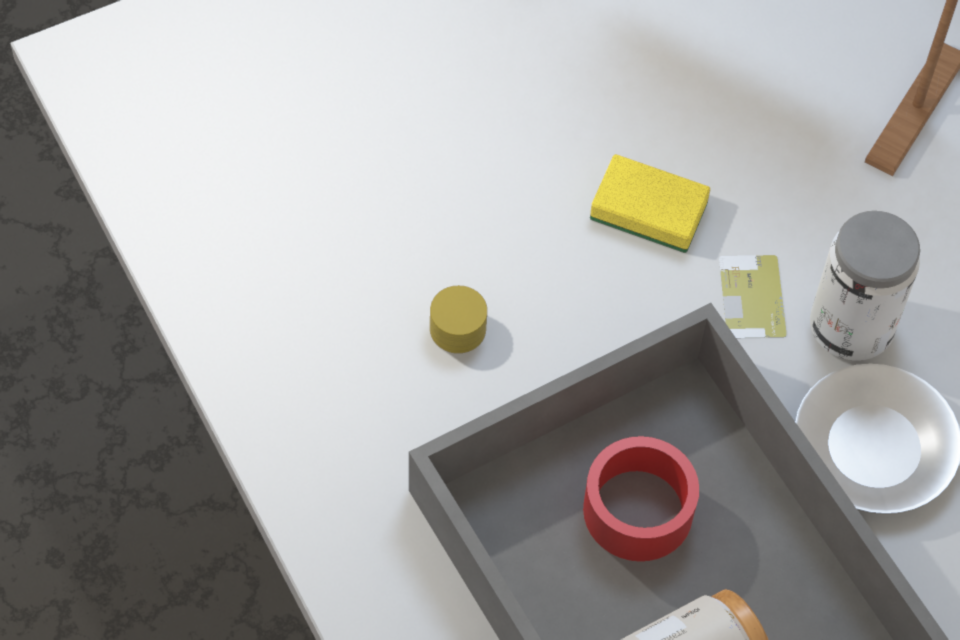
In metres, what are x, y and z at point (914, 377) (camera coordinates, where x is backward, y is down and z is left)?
(-2.106, 0.051, -0.383)

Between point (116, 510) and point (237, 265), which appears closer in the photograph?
point (237, 265)

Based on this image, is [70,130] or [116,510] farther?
[116,510]

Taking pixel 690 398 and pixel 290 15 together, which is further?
pixel 290 15

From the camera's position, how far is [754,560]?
2033mm

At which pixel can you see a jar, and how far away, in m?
[865, 285], 2.025 m

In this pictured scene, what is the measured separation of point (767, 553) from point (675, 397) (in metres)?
0.166

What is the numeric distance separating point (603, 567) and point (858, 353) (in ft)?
1.008

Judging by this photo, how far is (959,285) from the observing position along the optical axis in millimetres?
2178

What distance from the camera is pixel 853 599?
2.018 m

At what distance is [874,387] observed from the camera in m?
2.110

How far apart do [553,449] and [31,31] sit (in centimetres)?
156.8

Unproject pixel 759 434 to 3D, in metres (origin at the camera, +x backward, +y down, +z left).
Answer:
(-2.074, 0.099, -0.243)

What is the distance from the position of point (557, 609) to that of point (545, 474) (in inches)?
4.96

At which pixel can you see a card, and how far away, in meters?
[752,296], 2.165 meters

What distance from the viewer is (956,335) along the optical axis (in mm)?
2152

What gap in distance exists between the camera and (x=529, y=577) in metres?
2.019

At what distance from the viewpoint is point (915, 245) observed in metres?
2.032

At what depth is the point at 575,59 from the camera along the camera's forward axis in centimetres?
229.0
